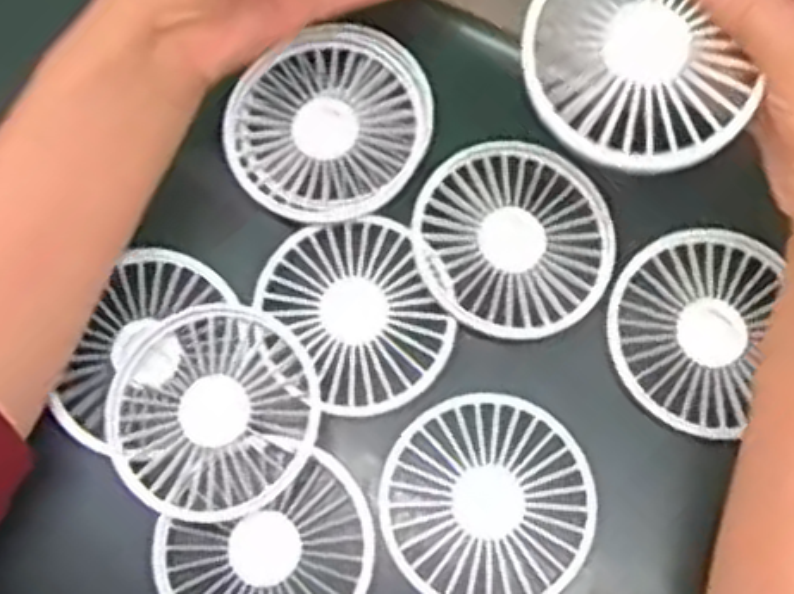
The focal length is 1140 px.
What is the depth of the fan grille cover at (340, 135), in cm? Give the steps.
Opposite edges: (221, 122), (433, 122)
Real size ≈ 9.5 cm
Apparent size = 433 − 221 = 212 px
Depth = focal length × real size ÷ apparent size = 1140 × 9.5 ÷ 212 = 51.1 cm
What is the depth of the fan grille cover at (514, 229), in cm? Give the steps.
Opposite edges: (412, 241), (616, 241)
Real size ≈ 9.0 cm
Apparent size = 616 − 412 = 204 px
Depth = focal length × real size ÷ apparent size = 1140 × 9.0 ÷ 204 = 50.3 cm
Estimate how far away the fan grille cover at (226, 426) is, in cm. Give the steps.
Opposite edges: (212, 303), (212, 523)
Real size ≈ 9.2 cm
Apparent size = 523 − 303 = 220 px
Depth = focal length × real size ÷ apparent size = 1140 × 9.2 ÷ 220 = 47.7 cm
